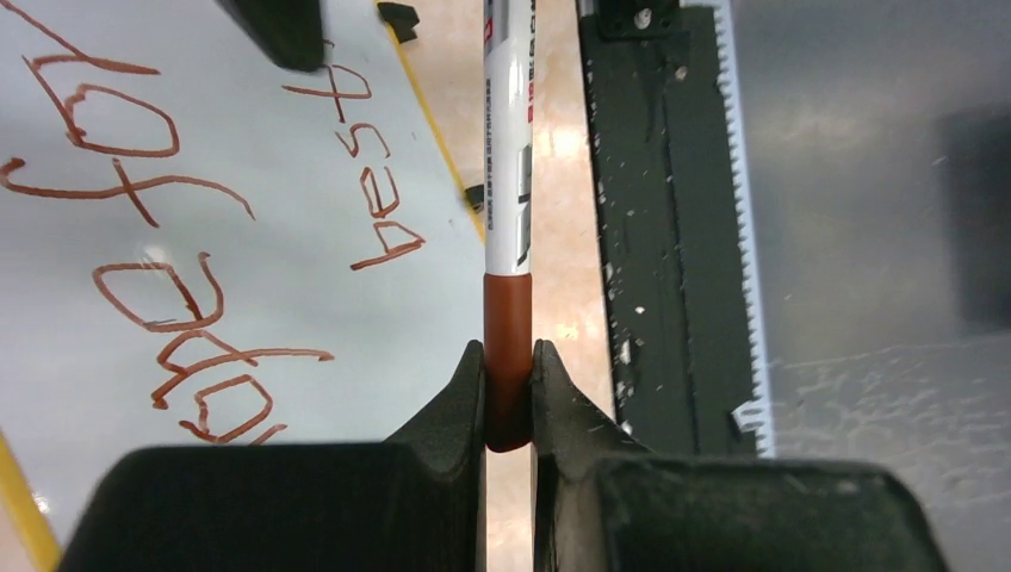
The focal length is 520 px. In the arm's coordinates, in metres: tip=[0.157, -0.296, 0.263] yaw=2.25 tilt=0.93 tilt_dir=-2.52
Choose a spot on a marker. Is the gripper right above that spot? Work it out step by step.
Marker: at (510, 312)
Going straight down, the gripper lands at: (487, 331)
Error right in the image ≈ -0.004 m
Error up in the image ≈ 0.011 m
Image right, in the arm's axes = (cos(yaw), sin(yaw)) = (cos(2.25), sin(2.25)) = (-0.628, 0.778)
Image up, in the arm's axes = (-sin(yaw), cos(yaw)) = (-0.778, -0.628)
Move = error right × image right + error up × image up = -0.004 × (-0.628, 0.778) + 0.011 × (-0.778, -0.628) = (-0.006, -0.010) m
New position = tip + move = (0.157, -0.296) + (-0.006, -0.010) = (0.151, -0.306) m
Length of the move = √((-0.006)² + (-0.010)²) = 0.012 m
Lined up (within 0.02 m)? 0.012 < 0.02, so yes
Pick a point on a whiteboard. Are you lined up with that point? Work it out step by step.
Whiteboard: at (240, 288)
Going straight down, the gripper lands at: (487, 331)
Error right in the image ≈ -0.112 m
Error up in the image ≈ 0.022 m
Image right, in the arm's axes = (cos(yaw), sin(yaw)) = (cos(2.25), sin(2.25)) = (-0.628, 0.778)
Image up, in the arm's axes = (-sin(yaw), cos(yaw)) = (-0.778, -0.628)
Move = error right × image right + error up × image up = -0.112 × (-0.628, 0.778) + 0.022 × (-0.778, -0.628) = (0.053, -0.101) m
New position = tip + move = (0.157, -0.296) + (0.053, -0.101) = (0.210, -0.397) m
Length of the move = √(0.053² + (-0.101)²) = 0.114 m
Lined up (within 0.02 m)? 0.114 ≥ 0.02, so no
